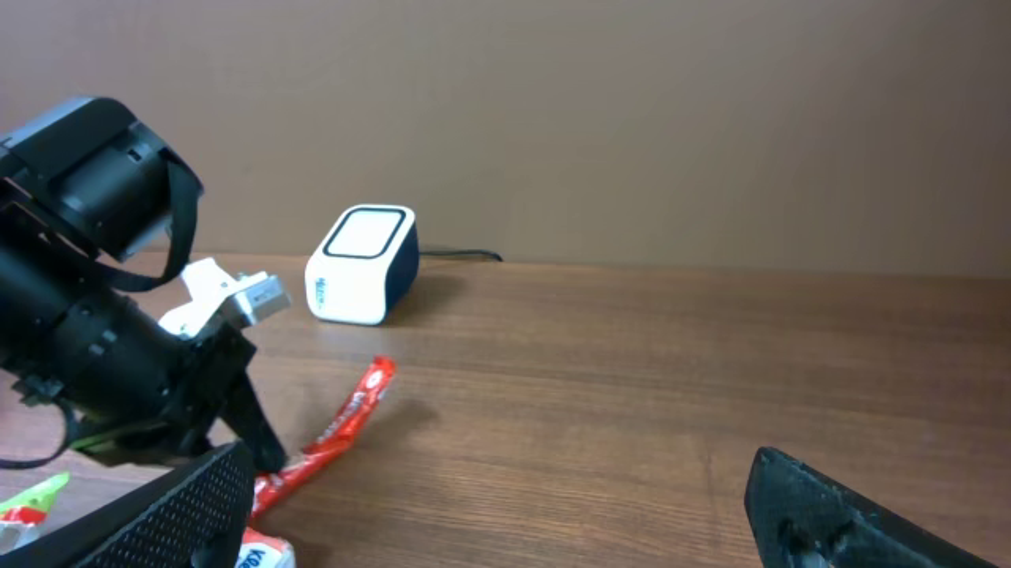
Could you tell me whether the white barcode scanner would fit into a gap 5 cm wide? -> No.
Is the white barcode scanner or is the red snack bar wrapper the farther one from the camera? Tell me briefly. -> The white barcode scanner is further.
